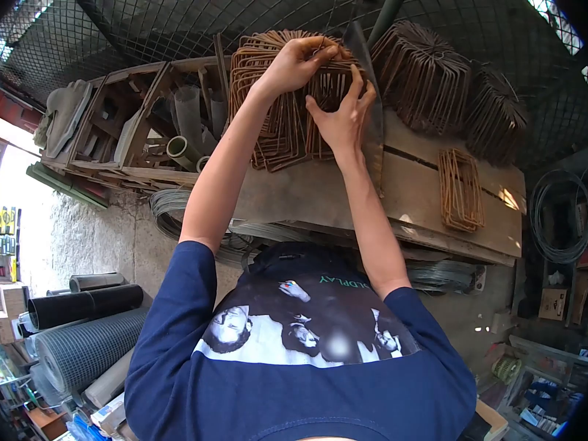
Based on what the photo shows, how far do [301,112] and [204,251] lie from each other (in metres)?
0.30

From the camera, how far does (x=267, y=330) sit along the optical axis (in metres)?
0.23

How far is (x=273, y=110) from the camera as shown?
16.41 inches

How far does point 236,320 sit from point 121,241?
1855 millimetres

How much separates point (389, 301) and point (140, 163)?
41.23 inches

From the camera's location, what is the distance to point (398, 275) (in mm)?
352

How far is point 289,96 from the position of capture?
37.1cm

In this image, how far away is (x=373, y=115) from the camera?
19.37 inches

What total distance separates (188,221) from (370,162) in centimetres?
40.0

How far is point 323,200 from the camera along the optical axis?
47.2 centimetres

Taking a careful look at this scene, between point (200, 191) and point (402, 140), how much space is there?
504mm

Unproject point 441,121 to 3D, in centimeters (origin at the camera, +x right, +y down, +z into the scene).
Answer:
(38.4, -25.3, 44.9)

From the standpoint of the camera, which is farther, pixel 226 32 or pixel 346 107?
pixel 226 32

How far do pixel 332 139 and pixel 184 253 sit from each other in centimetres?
27.0

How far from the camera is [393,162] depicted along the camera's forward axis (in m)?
0.50

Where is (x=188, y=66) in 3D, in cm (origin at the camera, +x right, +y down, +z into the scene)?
(-48.0, -71.8, 78.3)

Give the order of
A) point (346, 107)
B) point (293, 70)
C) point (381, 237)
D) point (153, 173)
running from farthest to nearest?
point (153, 173)
point (381, 237)
point (346, 107)
point (293, 70)

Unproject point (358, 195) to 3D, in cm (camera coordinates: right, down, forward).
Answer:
(10.1, -4.0, 34.5)

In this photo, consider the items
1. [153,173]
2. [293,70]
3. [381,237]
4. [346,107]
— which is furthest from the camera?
[153,173]

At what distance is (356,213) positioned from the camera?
0.36 meters

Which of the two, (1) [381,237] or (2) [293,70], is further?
(1) [381,237]

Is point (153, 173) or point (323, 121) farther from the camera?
point (153, 173)

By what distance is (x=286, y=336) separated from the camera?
0.717 feet
